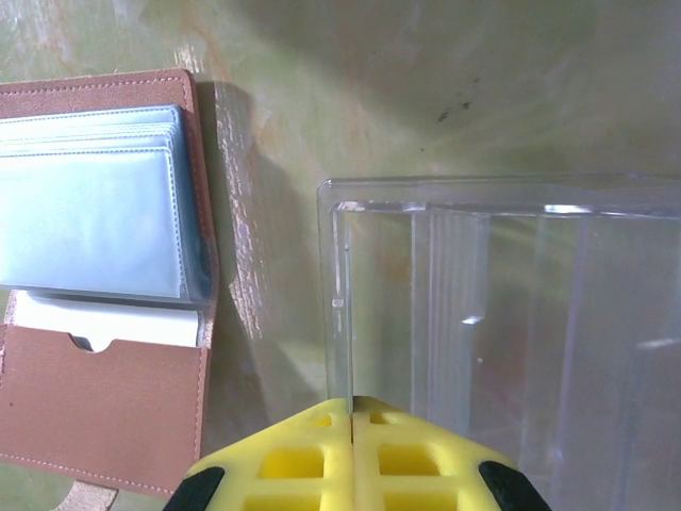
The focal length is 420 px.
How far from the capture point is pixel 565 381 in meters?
0.136

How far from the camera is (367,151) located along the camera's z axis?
135mm

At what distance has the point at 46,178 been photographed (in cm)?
15.4

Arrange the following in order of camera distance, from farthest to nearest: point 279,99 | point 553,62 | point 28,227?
point 28,227, point 279,99, point 553,62

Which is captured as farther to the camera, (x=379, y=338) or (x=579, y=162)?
(x=379, y=338)

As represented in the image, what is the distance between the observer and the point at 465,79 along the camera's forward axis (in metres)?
0.122

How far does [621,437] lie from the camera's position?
0.135 meters

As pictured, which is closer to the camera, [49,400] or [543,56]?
[543,56]

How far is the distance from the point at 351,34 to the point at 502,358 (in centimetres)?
11.6

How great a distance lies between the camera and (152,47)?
145mm

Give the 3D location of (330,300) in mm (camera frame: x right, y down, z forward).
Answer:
(-5, 16, 151)

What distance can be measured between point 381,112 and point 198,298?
9.2cm

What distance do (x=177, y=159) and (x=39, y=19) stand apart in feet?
0.267

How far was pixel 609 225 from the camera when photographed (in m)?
0.121

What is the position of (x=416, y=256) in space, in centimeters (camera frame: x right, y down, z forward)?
(2.4, 0.0, 13.9)

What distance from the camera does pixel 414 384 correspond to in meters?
0.150

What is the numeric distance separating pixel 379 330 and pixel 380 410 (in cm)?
6.7

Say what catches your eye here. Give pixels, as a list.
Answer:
- clear plastic tray [500,297]
